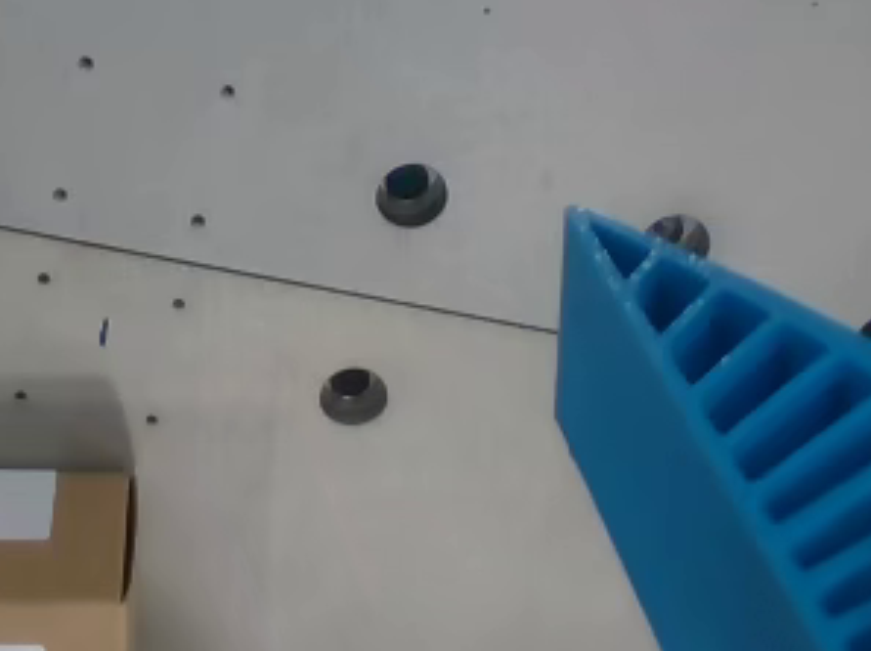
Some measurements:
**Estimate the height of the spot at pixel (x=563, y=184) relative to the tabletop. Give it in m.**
0.000 m

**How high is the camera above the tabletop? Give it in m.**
0.416 m

